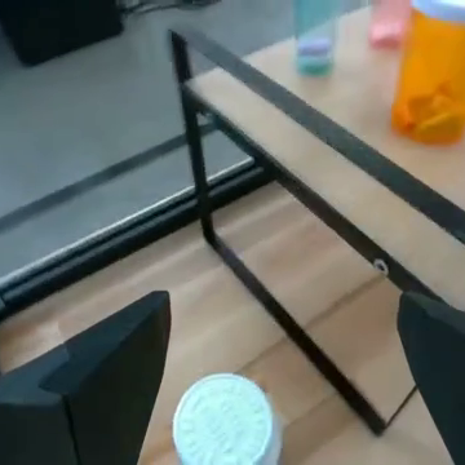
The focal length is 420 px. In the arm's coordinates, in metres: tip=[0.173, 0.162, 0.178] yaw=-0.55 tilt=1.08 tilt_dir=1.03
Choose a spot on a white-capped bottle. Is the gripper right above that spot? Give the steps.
White-capped bottle: pixel (224, 420)
Where the gripper would land: (280, 417)
Error right in the picture ≈ -0.023 m
Error up in the picture ≈ 0.000 m
Picture right, in the arm's axes = (cos(yaw), sin(yaw)) = (cos(-0.55), sin(-0.55)) = (0.853, -0.523)
Picture up, in the arm's axes = (-sin(yaw), cos(yaw)) = (0.523, 0.853)
Move = error right * picture right + error up * picture up = -0.023 * (0.853, -0.523) + 0.000 * (0.523, 0.853) = (-0.020, 0.012) m
Goal = tip + move = (0.173, 0.162) + (-0.020, 0.012) = (0.153, 0.174) m
Distance to move = sqrt((-0.020)^2 + 0.012^2) = 0.023 m
Lined up (within 0.02 m)? 0.023 >= 0.02, so no
